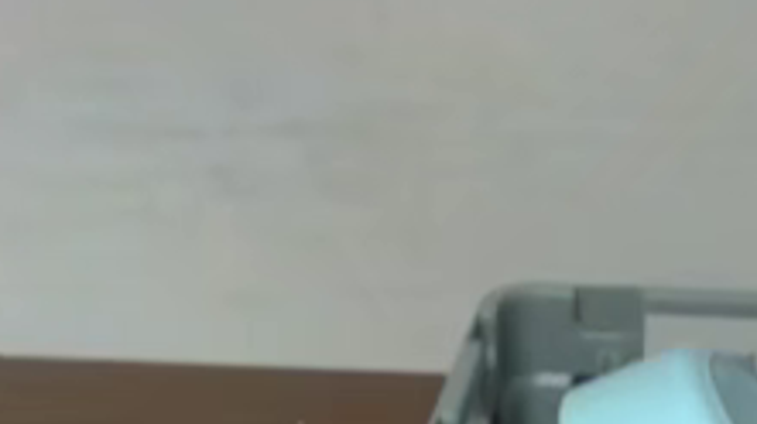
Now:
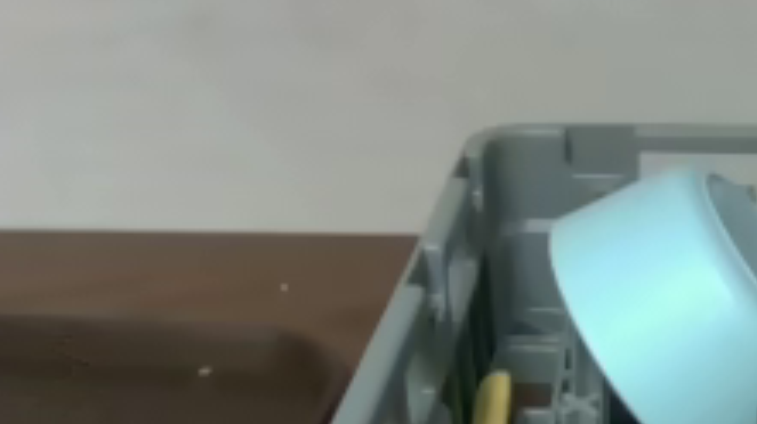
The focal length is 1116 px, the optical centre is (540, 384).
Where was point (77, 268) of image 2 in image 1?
[99, 401]
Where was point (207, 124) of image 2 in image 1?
[231, 266]
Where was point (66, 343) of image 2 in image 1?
out of view
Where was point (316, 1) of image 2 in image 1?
[341, 156]
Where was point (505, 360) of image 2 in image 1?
out of view
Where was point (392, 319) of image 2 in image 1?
out of view
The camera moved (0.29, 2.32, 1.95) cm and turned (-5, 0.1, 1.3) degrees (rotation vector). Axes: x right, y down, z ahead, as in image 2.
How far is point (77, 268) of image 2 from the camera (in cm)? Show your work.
Same point in image 1: (99, 401)
Lens distortion: small
Corrected for the turn = (99, 401) rotated by (5, -0.1, -1.3) degrees = (95, 314)
Parallax in y = 314 - 268 = 46 px
Pixels from centre = 314 - 384 = -70 px
Depth = (focal length × move down - pixels from centre × move ahead) / parallax = (1116 × 2.32 - (-70) × 1.95) / 46 = (2589.12 - (-136.5)) / 46 = 2725.62 / 46 = 59.3 cm
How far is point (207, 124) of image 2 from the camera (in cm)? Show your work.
Same point in image 1: (231, 266)
Lens distortion: small
Corrected for the turn = (231, 266) rotated by (5, -0.1, -1.3) degrees = (221, 173)
Parallax in y = 173 - 124 = 49 px
Pixels from centre = 173 - 384 = -211 px
Depth = (focal length × move down - pixels from centre × move ahead) / parallax = (1116 × 2.32 - (-211) × 1.95) / 49 = (2589.12 - (-411.45)) / 49 = 3000.57 / 49 = 61.2 cm
